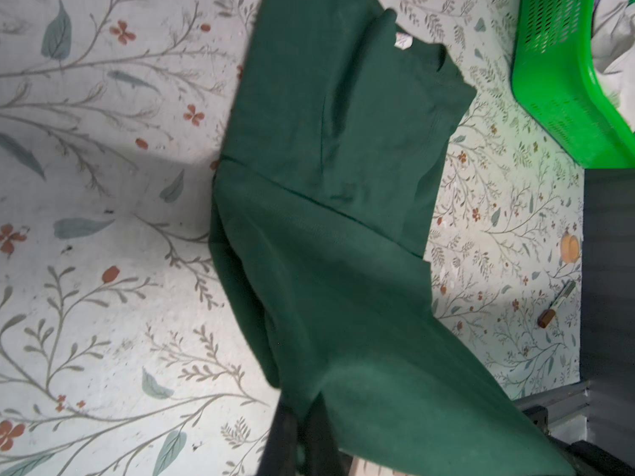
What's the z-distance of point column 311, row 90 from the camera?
~25.3 cm

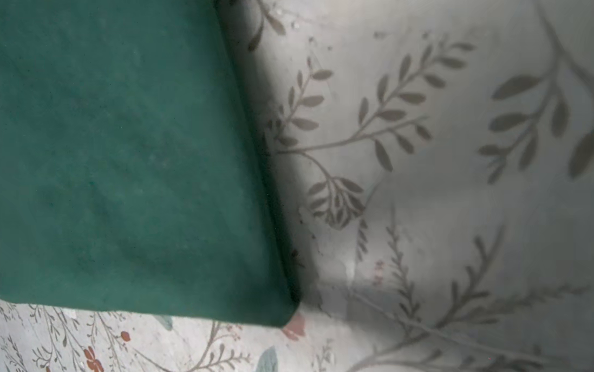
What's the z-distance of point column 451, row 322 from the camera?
~8.5 cm

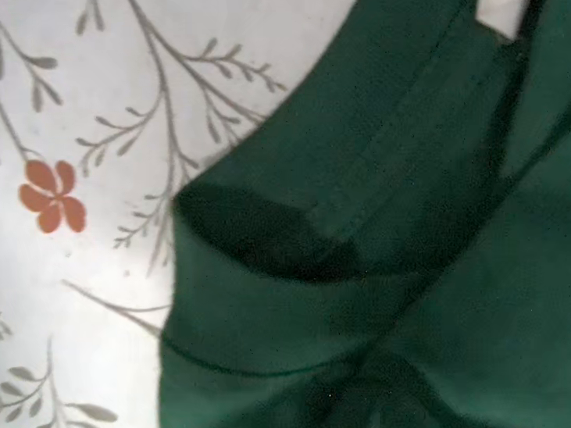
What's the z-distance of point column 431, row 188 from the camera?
~11.1 cm

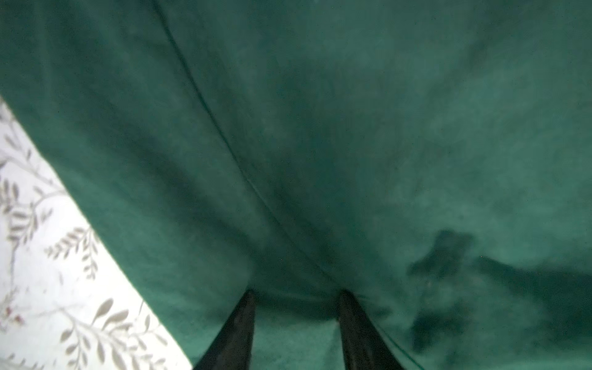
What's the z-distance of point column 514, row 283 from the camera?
~8.2 cm

